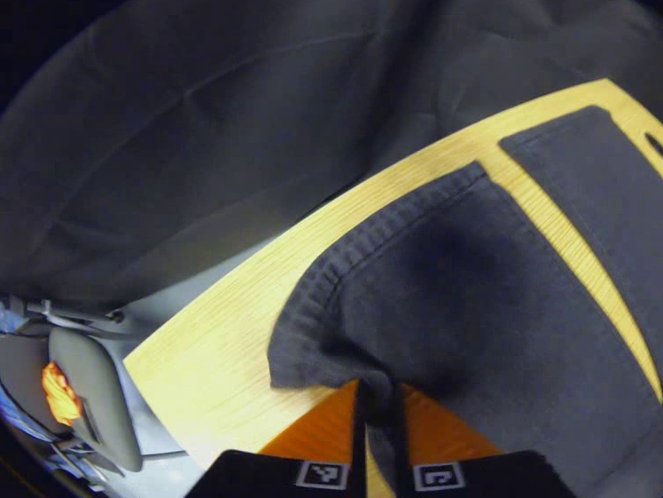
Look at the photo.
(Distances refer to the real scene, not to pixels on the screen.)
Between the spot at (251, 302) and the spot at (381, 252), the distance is 8.8cm.
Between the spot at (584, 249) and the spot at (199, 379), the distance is 29.4cm.
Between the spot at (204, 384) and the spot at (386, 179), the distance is 20.3cm.
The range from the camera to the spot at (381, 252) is 16.5cm.
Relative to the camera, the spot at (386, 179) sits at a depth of 18.6cm.
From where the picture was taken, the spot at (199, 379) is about 16.2cm away.
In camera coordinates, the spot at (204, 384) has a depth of 16.0cm.
